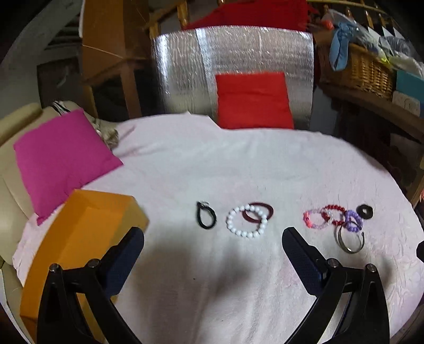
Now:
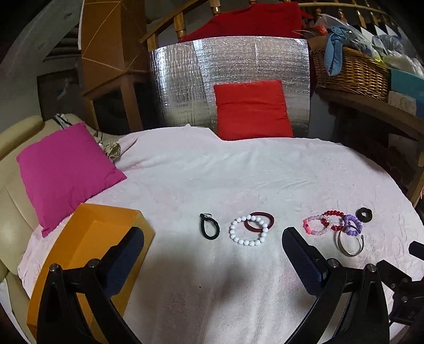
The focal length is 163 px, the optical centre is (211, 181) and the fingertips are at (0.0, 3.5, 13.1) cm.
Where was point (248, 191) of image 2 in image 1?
[247, 181]
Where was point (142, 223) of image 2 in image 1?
[136, 210]
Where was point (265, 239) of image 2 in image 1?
[263, 231]
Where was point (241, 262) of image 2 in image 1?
[238, 255]
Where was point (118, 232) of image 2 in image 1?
[112, 219]
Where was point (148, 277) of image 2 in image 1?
[141, 268]
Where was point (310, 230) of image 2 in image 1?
[310, 224]
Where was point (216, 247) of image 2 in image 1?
[212, 238]
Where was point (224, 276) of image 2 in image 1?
[220, 268]
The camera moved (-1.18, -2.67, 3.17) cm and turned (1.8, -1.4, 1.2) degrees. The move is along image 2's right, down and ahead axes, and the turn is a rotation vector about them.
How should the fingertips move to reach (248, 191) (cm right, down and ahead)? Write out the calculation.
Match in image 1: (247, 181)
Lens distortion: small
With the camera's turn undone = (247, 181) rotated by (-1.8, 1.4, -1.2) degrees = (251, 185)
Disparity in y = 185 - 191 = -6 px, too small to triangulate
Depth ≈ 36.6 cm
Right of the camera ≈ 8.5 cm
Down from the camera ≈ 2.3 cm
Offset = (right, down, depth) - fingertips = (8.5, 2.3, 36.6) - (0.0, 3.5, 13.1) = (8.5, -1.2, 23.5) cm
Between the fingers? no
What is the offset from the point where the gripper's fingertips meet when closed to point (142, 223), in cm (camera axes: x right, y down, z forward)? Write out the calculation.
Match in image 1: (136, 210)
Lens distortion: too large to triangulate
Depth ≈ 24.8 cm
Right of the camera ≈ -11.4 cm
Down from the camera ≈ 7.0 cm
Offset = (right, down, depth) - fingertips = (-11.4, 7.0, 24.8) - (0.0, 3.5, 13.1) = (-11.4, 3.5, 11.7) cm
Between the fingers? no
